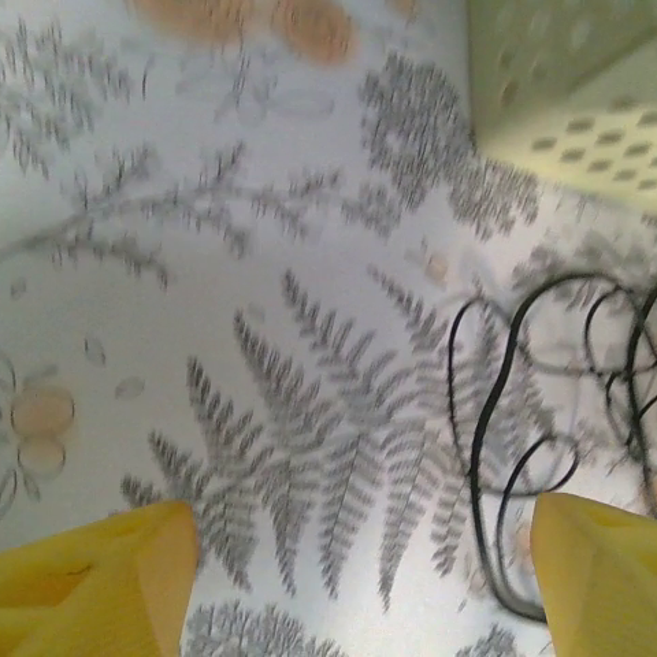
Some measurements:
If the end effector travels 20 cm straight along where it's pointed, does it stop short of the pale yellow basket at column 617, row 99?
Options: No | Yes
No
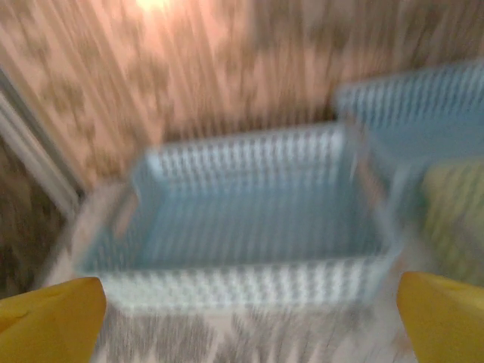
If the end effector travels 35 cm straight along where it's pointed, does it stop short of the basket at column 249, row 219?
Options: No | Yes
No
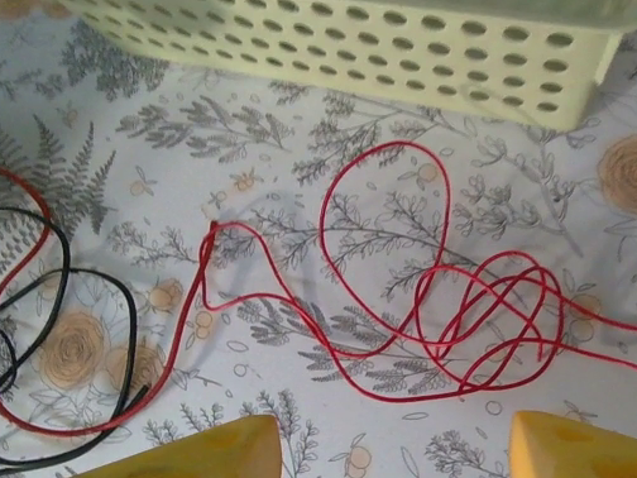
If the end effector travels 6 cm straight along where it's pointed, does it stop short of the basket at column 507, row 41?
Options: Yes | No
Yes
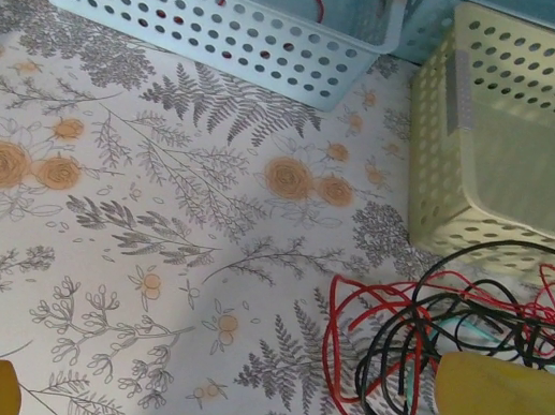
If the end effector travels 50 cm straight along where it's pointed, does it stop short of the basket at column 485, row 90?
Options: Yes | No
No
